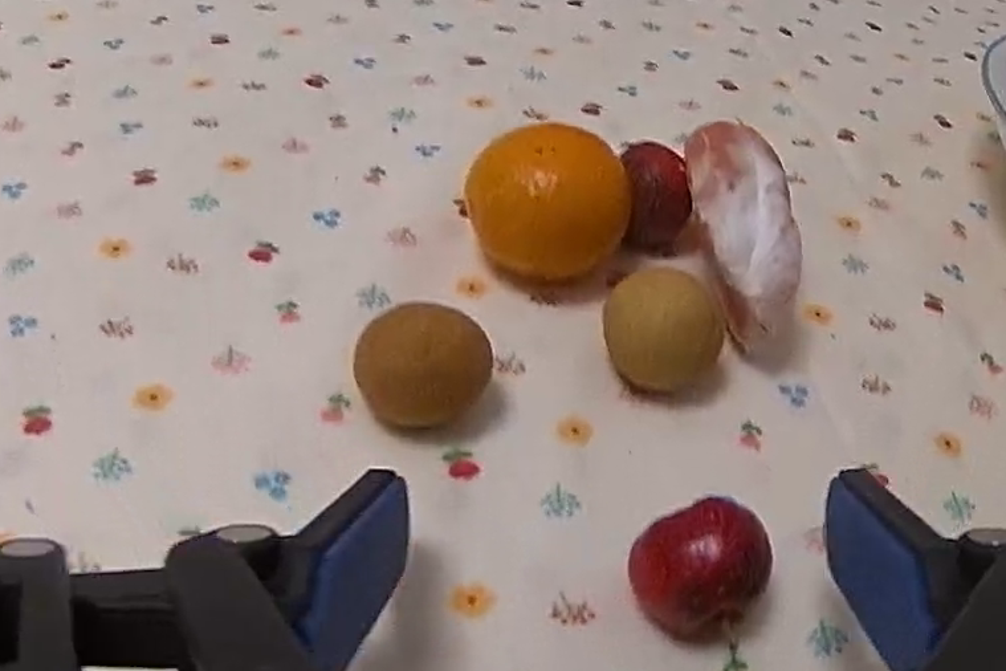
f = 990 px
1. Check whether the width of the small red fruit at (701, 562) is under 50 millimetres.
yes
2. Set the gripper width for the brown round fruit at (422, 360): how wide is it, in mm?
A gripper closing on the brown round fruit at (422, 360) needs an opening of about 28 millimetres.
3. Could you estimate how far the small red fruit at (701, 562) is from the camera, in mm?
From the look of it, the small red fruit at (701, 562) is 162 millimetres from the camera.
4. If I'm looking through this camera, how far away is the dark red fruit at (658, 174), in mm?
Along the camera's viewing axis, the dark red fruit at (658, 174) is 254 millimetres out.
5. How much is the distance from the dark red fruit at (658, 174) to the small red fruit at (701, 562), in mm?
In the real scene, the dark red fruit at (658, 174) and the small red fruit at (701, 562) are separated by 117 millimetres, point to point.
